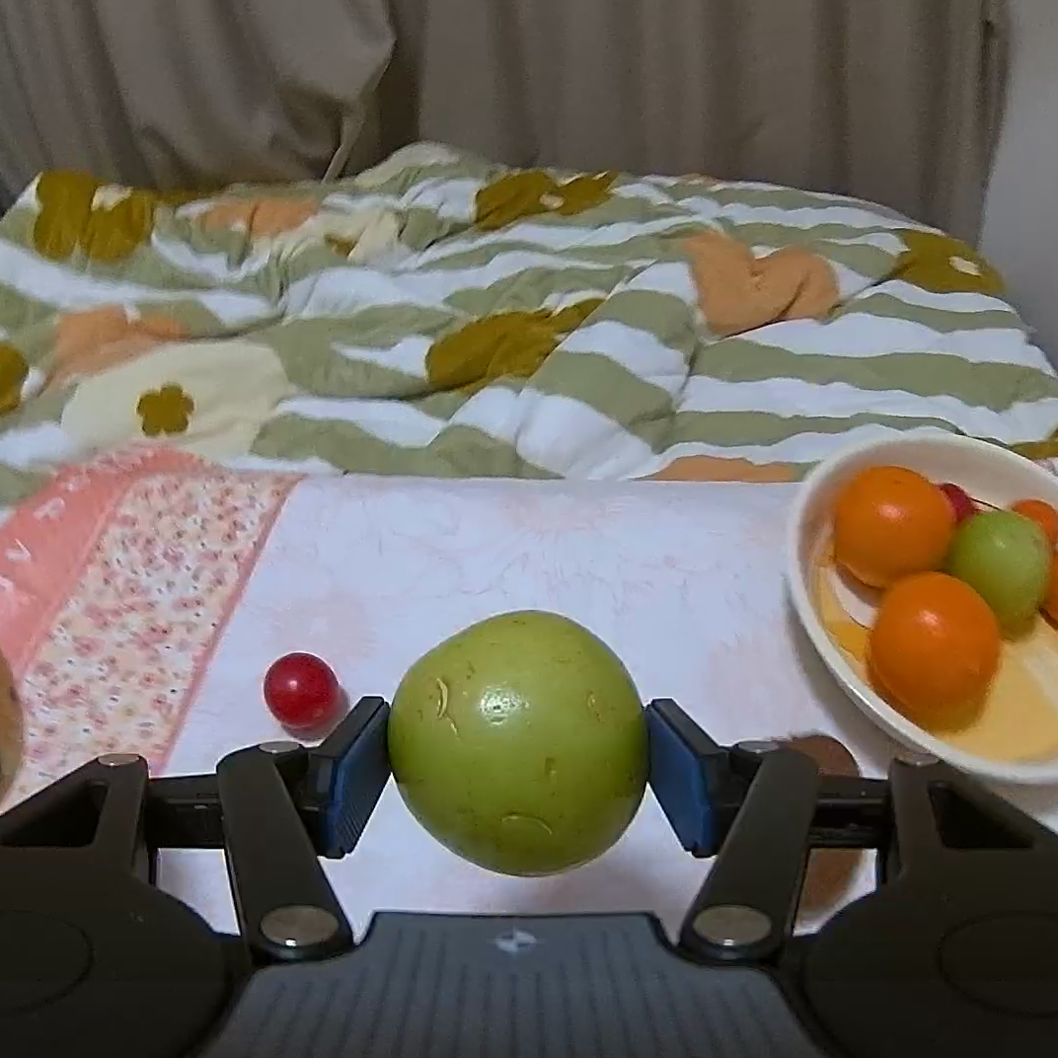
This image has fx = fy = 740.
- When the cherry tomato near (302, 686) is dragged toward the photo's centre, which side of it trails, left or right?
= left
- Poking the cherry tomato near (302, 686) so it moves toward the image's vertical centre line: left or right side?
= left
